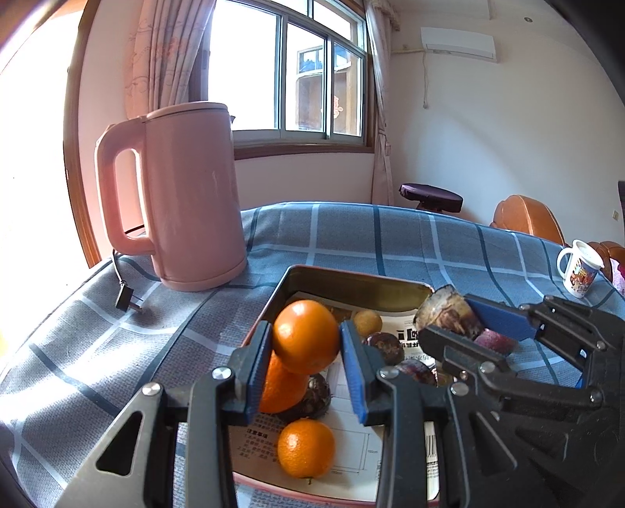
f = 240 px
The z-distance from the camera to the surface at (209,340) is 203 mm.
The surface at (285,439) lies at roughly 109 mm from the camera.
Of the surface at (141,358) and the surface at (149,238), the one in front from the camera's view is the surface at (141,358).
